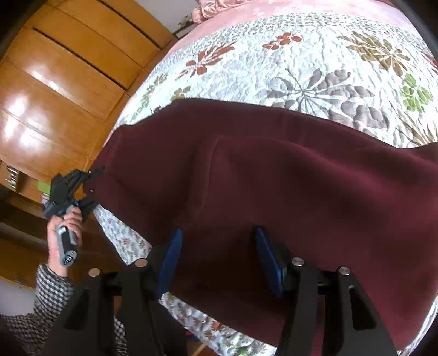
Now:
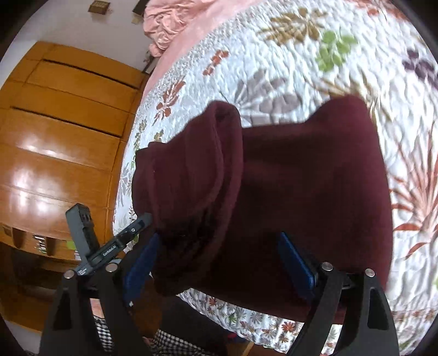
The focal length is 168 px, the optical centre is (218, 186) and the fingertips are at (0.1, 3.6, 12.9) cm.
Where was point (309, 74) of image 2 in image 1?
[394, 103]
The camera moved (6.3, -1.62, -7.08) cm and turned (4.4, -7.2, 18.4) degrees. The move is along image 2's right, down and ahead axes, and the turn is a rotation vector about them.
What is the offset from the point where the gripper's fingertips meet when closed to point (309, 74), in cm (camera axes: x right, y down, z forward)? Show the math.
Same point in image 1: (394, 103)
Lens distortion: too large to triangulate
Depth by eye ≈ 14.4 cm
Right of the camera ≈ 10.8 cm
Down from the camera ≈ -13.3 cm
Offset = (right, down, depth) - fingertips = (10.8, -13.3, 14.4) - (0.1, 3.6, 12.9) = (10.7, -16.9, 1.5) cm
Between the fingers? no
